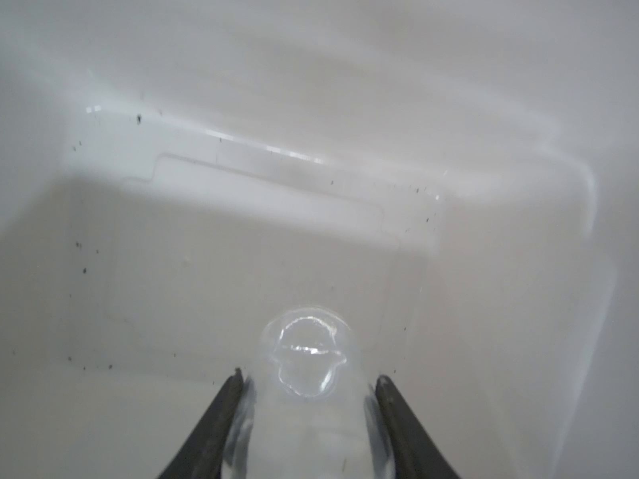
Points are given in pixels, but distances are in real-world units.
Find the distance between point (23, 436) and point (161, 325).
~5.1 inches
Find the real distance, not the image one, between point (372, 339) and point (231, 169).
~6.8 inches
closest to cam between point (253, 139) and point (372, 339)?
point (253, 139)
